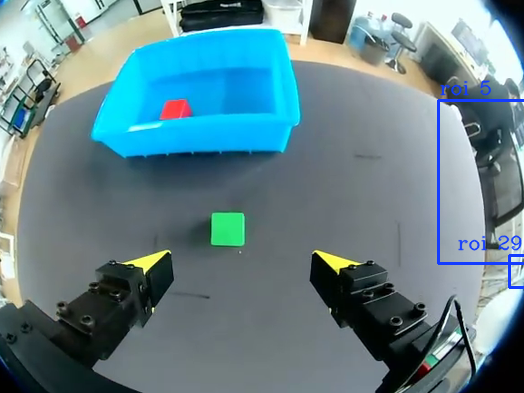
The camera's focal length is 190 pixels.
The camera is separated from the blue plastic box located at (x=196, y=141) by 0.18 m.
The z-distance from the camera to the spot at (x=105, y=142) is 0.16 m.
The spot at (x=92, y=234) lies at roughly 0.18 m from the camera.
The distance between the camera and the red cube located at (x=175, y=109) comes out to 0.20 m.
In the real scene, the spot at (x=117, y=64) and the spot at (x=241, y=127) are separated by 2.16 m, point to point.
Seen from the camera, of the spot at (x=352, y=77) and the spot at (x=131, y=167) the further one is the spot at (x=352, y=77).
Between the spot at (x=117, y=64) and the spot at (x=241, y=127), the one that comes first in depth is the spot at (x=241, y=127).
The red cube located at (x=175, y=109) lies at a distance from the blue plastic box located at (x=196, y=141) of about 0.06 m.
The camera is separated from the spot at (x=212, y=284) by 0.18 m.
